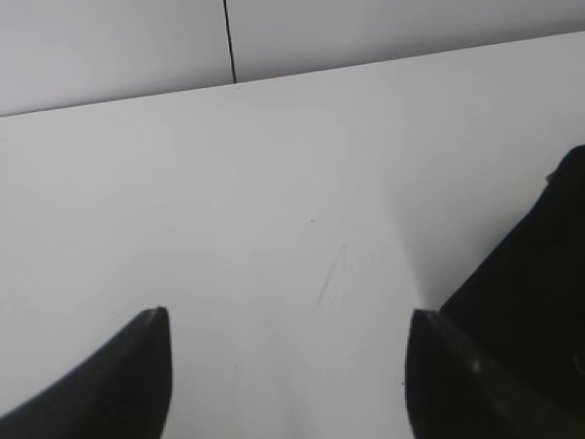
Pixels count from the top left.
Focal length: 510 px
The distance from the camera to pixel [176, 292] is 35.8 centimeters.
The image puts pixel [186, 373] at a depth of 32.2 centimeters.
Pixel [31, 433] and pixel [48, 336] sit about 30.0 centimeters from each other.
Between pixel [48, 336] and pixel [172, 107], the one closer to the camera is pixel [48, 336].
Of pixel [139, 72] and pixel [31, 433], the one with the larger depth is pixel [139, 72].
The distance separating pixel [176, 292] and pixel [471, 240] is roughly 21.8 centimeters.
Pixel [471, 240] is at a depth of 38.5 centimeters.
